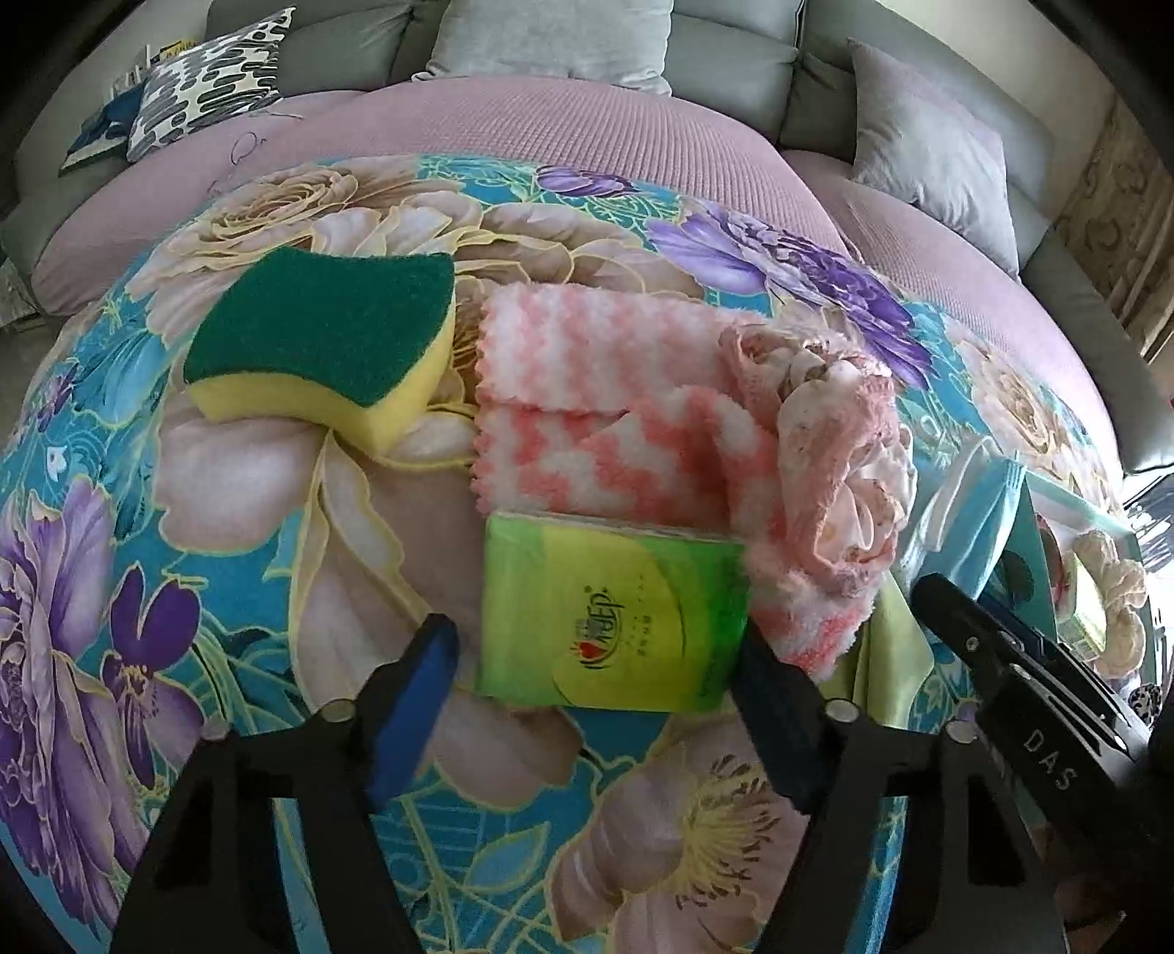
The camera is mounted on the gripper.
Of the crumpled pink rag at x=830, y=440 and the floral cloth at x=221, y=455, the one sitting further away is the floral cloth.
The estimated width of the tissue pack at x=613, y=613 is 62 millimetres.
Looking through the camera, the tissue pack at x=613, y=613 is about 100 millimetres away.
Measured point to point, the sponge at x=322, y=345 and the tissue pack at x=613, y=613 are 118 millimetres apart.
